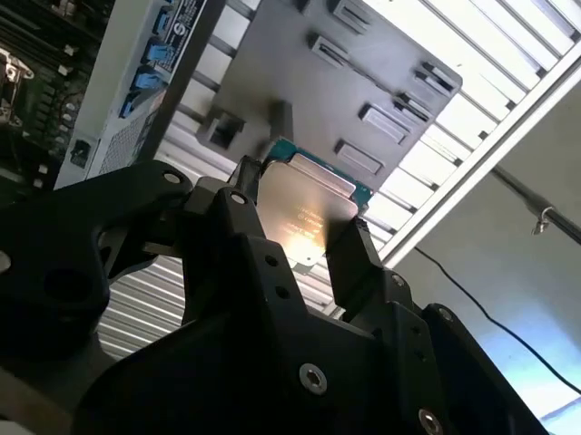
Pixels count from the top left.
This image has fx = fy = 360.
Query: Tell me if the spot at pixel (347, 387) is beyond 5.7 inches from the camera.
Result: No
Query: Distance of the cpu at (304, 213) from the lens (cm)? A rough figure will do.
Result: 15 centimetres
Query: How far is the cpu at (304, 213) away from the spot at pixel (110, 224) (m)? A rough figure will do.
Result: 0.08 metres
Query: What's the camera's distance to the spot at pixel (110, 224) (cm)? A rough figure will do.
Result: 8 centimetres
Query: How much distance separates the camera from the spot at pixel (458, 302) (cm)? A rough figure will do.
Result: 172 centimetres
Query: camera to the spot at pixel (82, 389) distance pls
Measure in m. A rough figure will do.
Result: 0.06 metres
